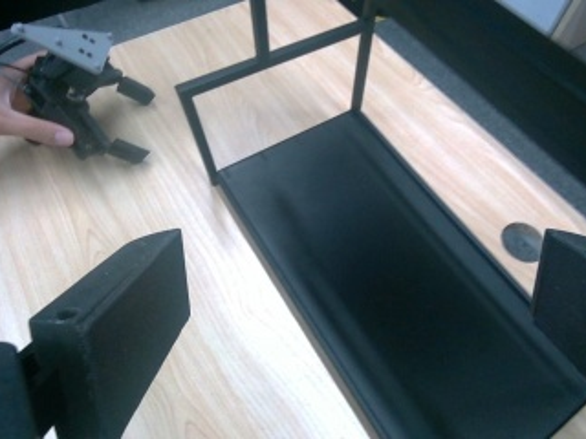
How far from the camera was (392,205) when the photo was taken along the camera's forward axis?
16.92 inches

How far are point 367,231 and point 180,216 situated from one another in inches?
8.03

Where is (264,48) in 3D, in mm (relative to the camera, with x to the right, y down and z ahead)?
(-22, -136, 318)

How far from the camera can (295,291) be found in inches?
15.22

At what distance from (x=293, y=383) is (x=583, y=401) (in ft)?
0.823

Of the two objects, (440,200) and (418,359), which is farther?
(440,200)

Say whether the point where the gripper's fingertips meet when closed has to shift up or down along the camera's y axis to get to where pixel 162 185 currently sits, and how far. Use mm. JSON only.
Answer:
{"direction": "up", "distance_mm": 45}

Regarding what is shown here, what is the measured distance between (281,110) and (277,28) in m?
0.163

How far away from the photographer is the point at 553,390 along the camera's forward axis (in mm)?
328

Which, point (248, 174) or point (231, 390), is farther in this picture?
point (248, 174)

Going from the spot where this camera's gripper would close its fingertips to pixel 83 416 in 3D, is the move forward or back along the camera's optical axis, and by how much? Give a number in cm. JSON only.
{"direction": "back", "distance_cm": 4.6}

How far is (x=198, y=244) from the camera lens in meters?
0.427

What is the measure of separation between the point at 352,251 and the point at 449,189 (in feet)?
0.487

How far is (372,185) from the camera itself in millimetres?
443

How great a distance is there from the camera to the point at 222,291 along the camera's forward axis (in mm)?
396

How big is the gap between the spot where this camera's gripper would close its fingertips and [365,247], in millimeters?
302

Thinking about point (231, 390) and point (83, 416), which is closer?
point (83, 416)

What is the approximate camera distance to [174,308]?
0.302ft

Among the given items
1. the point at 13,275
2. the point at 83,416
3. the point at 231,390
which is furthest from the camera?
the point at 13,275

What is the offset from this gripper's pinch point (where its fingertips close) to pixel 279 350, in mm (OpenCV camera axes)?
(-30, 113, 253)

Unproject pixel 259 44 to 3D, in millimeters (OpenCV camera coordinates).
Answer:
(-26, -137, 313)

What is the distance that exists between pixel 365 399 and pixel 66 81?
41.7cm

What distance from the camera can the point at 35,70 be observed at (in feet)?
1.328

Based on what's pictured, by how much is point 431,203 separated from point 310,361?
0.211m

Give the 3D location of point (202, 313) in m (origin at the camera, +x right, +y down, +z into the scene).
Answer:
(-0.085, 0.090, 0.385)

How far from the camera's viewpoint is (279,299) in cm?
39.0

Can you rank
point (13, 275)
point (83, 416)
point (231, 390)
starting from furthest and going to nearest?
1. point (13, 275)
2. point (231, 390)
3. point (83, 416)
